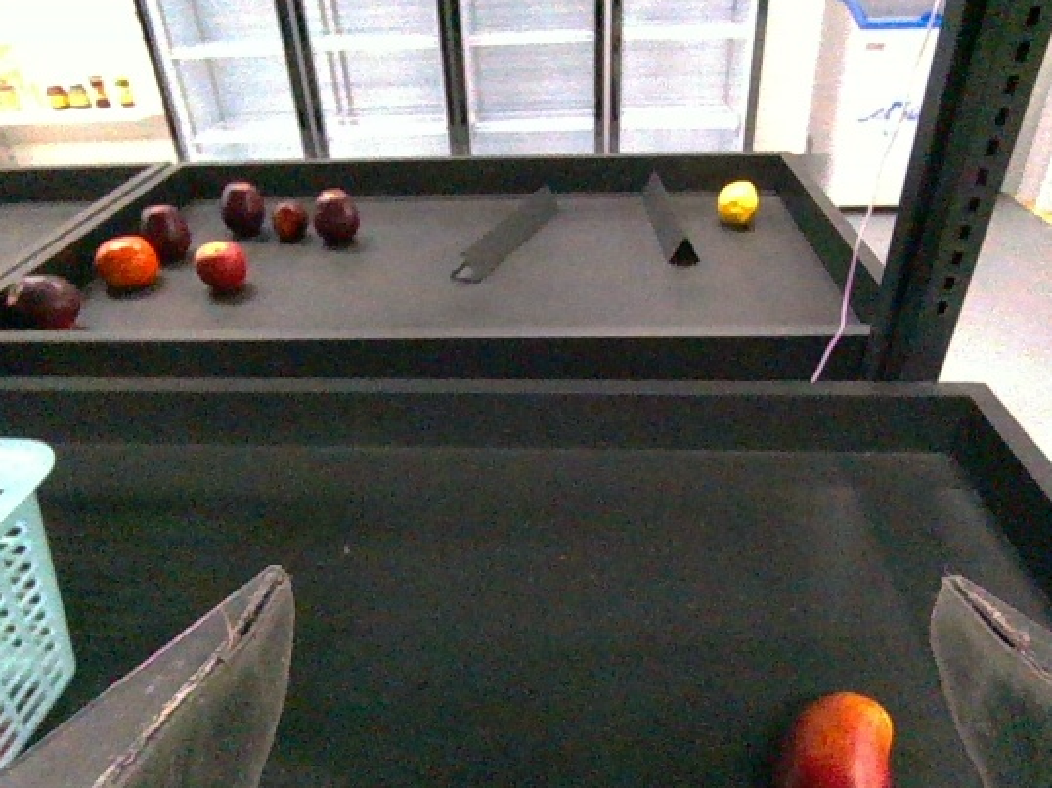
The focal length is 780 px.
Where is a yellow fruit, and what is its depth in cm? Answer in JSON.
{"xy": [736, 202], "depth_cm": 132.1}
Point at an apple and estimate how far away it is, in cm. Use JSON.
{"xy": [219, 261], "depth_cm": 113.7}
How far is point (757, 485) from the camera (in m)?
0.77
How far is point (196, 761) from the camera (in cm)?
7.6
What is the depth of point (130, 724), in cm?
7.0
